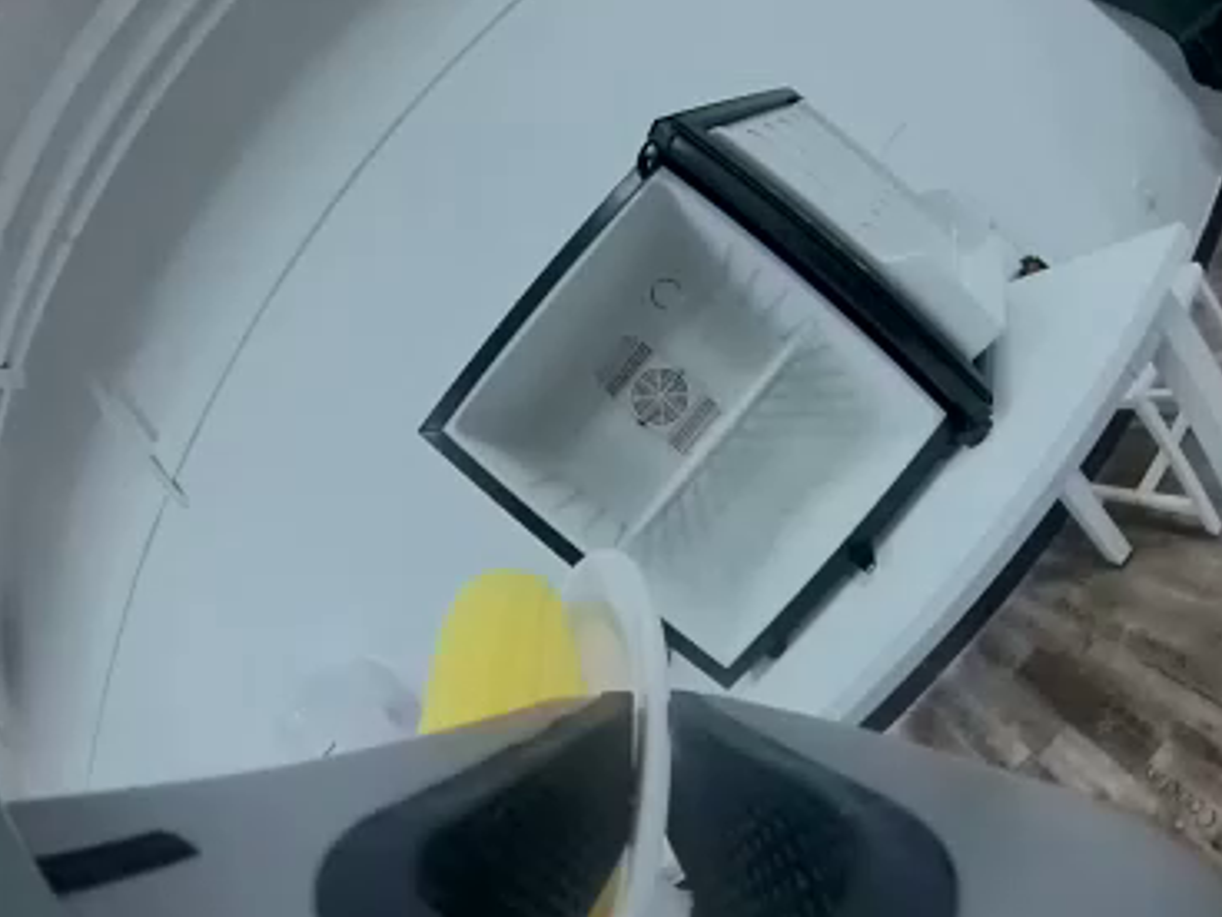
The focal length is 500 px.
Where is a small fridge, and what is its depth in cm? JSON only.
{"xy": [738, 373], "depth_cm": 72.4}
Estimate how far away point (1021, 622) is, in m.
1.057
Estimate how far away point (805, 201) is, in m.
0.474
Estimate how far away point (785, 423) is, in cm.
72.3
